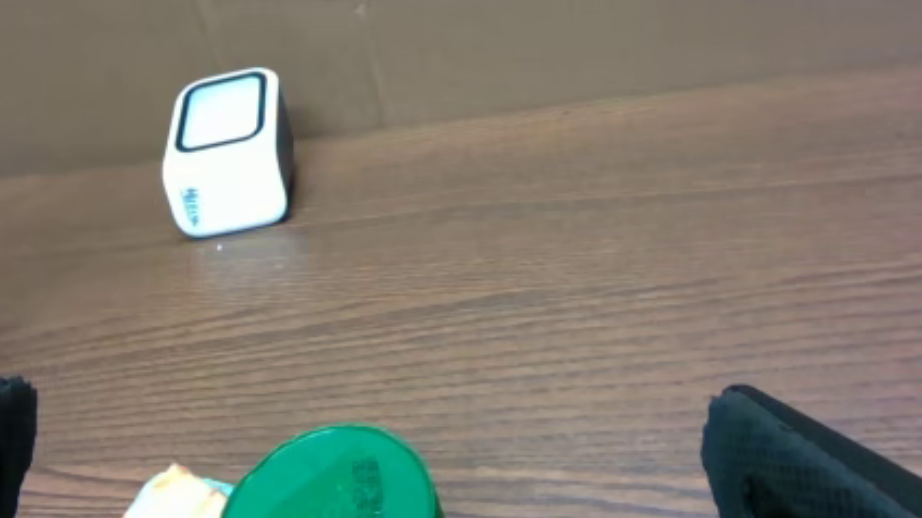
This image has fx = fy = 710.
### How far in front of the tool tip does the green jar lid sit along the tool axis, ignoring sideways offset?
0.07 metres

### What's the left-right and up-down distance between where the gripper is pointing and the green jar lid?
0.01 metres to the left and 0.10 metres down

